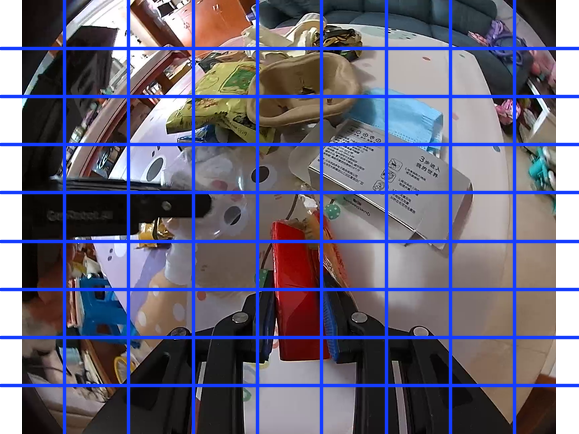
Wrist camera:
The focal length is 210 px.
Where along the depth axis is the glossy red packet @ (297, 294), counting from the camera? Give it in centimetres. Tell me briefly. Depth: 10.7cm.
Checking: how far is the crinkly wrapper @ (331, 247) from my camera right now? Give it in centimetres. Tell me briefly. 12.9cm, roughly.
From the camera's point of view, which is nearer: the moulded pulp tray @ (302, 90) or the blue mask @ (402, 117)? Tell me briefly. The blue mask, it seems.
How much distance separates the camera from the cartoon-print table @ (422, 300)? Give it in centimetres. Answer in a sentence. I'd estimate 12.0cm.
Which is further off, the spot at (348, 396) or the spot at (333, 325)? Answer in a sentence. The more distant is the spot at (348, 396).
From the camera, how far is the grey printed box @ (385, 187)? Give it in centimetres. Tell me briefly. 13.5cm from the camera.
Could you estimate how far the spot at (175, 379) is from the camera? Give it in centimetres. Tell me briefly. Looks like 4.4cm.
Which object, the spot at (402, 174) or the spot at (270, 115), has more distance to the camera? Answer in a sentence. That's the spot at (270, 115).
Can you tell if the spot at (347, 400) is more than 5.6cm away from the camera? Yep
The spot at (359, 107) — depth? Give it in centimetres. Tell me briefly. Close to 15.6cm.
